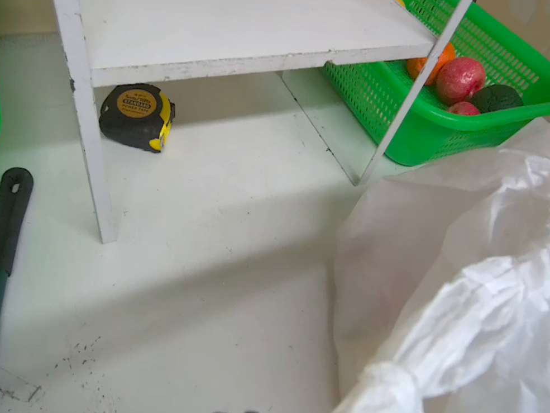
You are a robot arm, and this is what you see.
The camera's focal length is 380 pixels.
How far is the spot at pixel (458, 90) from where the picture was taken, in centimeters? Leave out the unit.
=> 55.7
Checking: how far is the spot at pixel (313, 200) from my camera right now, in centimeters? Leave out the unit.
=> 41.5
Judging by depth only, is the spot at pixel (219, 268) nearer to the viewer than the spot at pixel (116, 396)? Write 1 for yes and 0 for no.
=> 0
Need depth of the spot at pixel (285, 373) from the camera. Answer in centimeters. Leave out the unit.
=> 29.4
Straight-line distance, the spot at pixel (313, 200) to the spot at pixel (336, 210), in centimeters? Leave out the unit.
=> 2.6
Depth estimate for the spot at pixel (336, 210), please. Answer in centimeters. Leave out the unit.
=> 41.6
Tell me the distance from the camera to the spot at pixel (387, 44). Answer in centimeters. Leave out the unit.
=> 30.6
